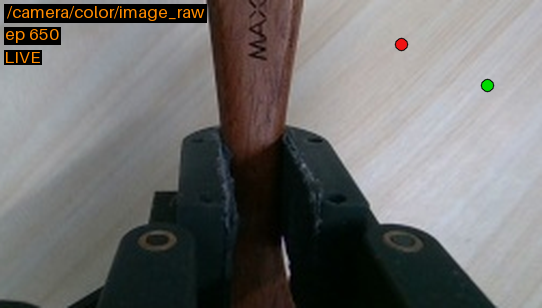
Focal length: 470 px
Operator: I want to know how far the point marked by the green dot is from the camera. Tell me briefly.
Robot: About 16.8 centimetres.
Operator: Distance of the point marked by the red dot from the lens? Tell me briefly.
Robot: Close to 16.2 centimetres.
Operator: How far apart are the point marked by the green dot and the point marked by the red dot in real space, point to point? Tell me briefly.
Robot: About 3.3 centimetres, straight-line.
